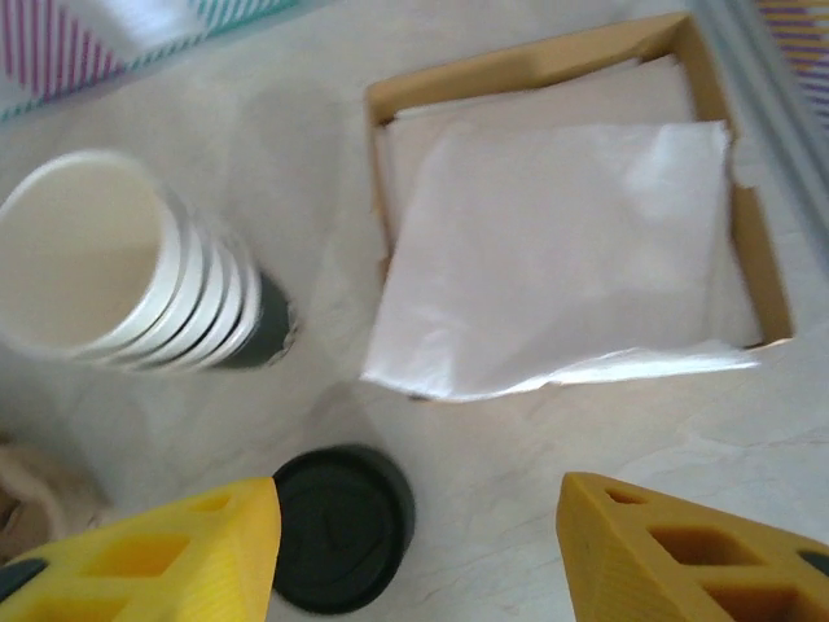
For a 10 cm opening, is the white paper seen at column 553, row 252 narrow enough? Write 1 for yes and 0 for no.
0
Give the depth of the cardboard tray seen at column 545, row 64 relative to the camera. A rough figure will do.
34 cm
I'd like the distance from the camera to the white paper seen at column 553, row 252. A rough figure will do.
33 cm
